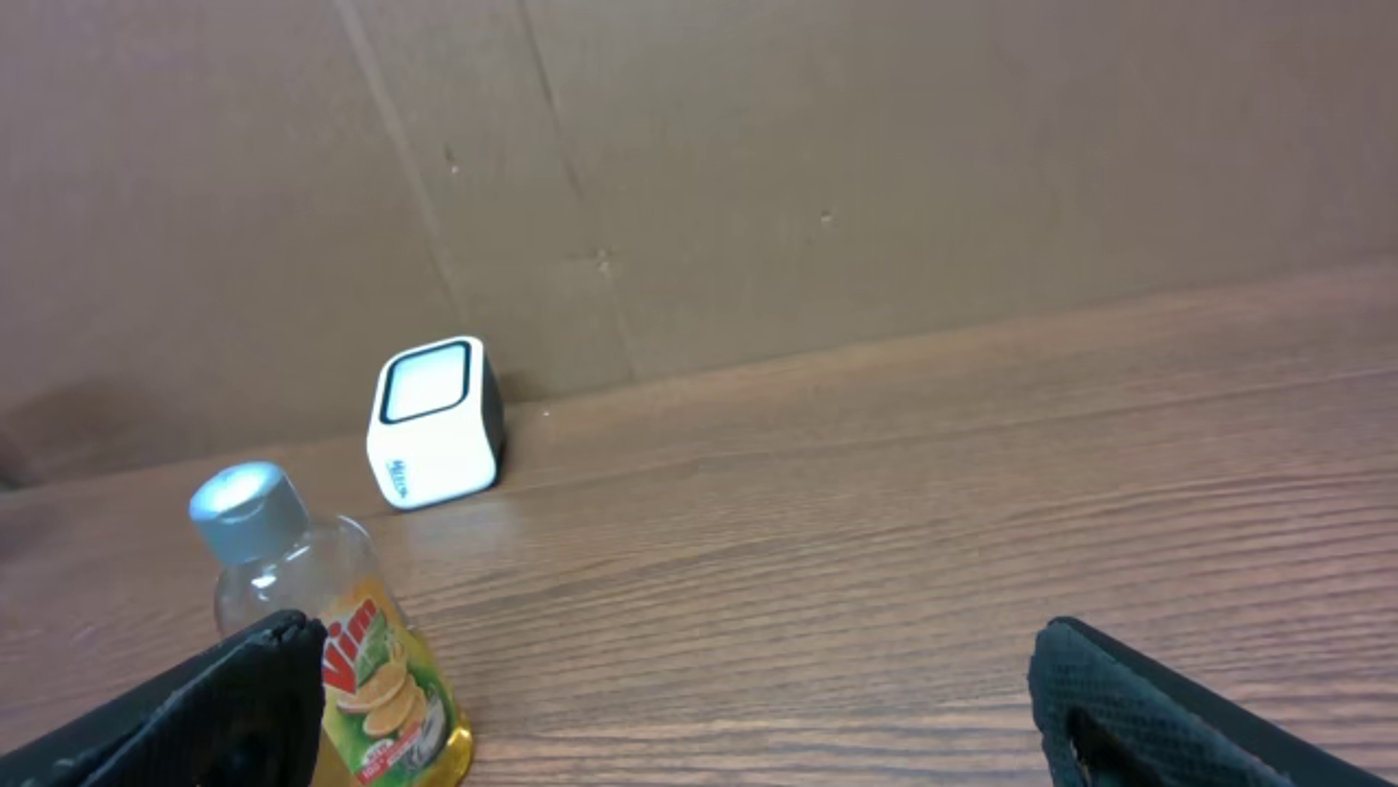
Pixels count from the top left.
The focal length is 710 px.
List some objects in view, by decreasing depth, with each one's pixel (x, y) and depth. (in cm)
- white cube device: [435, 433], 51.9 cm
- clear plastic bottle: [392, 718], 27.9 cm

